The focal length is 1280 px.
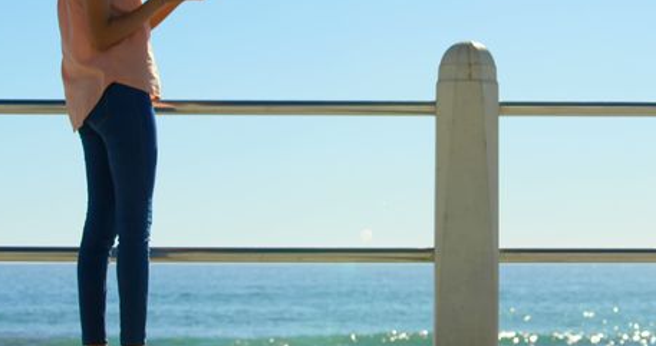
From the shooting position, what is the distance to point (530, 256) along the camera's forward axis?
14.0 feet

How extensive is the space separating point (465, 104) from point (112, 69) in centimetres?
116

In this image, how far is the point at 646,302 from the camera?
48.6 metres

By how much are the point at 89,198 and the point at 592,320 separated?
3868 centimetres

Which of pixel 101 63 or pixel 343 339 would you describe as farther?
pixel 343 339

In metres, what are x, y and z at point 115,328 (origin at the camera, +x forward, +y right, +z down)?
(35.74, -5.75, 4.21)

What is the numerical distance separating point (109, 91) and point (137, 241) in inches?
18.5

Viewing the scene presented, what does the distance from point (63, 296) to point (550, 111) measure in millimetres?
43758

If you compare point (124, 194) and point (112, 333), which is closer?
point (124, 194)

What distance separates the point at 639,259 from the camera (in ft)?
14.0

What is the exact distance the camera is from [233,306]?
135ft

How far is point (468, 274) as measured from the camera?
4.27 m

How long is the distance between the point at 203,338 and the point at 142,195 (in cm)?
2895

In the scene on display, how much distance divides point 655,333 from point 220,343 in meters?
13.3

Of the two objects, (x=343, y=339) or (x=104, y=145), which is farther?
(x=343, y=339)

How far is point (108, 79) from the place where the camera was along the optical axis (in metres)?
3.97

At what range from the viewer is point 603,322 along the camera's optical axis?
4048 cm

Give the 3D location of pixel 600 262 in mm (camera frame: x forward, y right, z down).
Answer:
(4134, 888, 291)

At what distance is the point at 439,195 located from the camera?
430cm

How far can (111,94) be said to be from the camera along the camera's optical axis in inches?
157

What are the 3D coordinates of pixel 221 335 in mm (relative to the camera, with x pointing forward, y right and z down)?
(33535, -2705, 4162)
